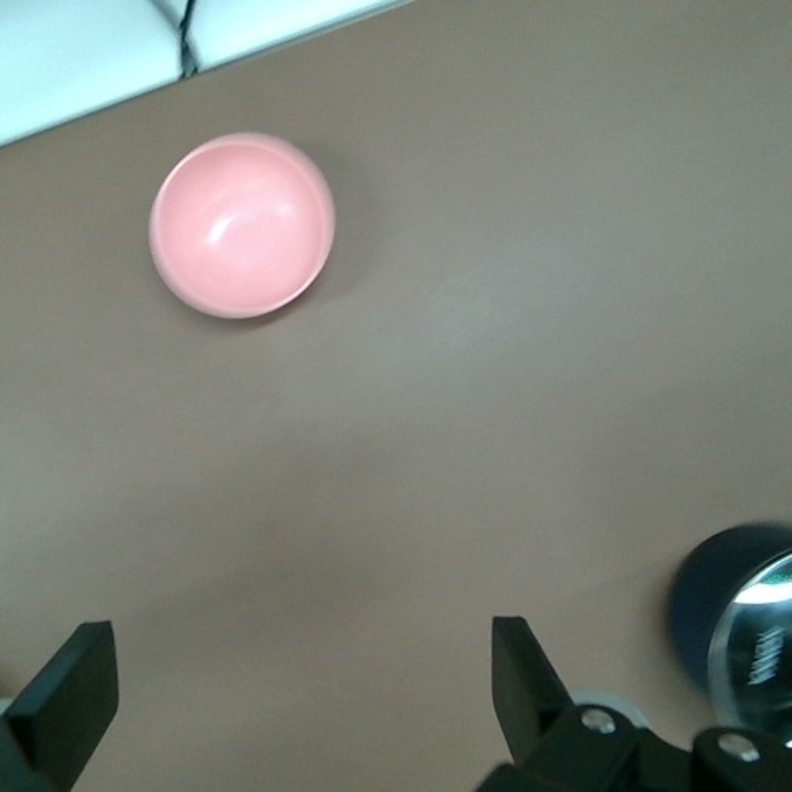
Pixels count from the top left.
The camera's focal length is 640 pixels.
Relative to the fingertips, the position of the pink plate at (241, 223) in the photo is higher.
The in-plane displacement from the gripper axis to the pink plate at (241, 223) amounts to 7.3 cm to the left and 16.1 cm up.
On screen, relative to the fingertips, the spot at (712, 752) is lower.
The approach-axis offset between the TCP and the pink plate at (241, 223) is 38.6 cm.
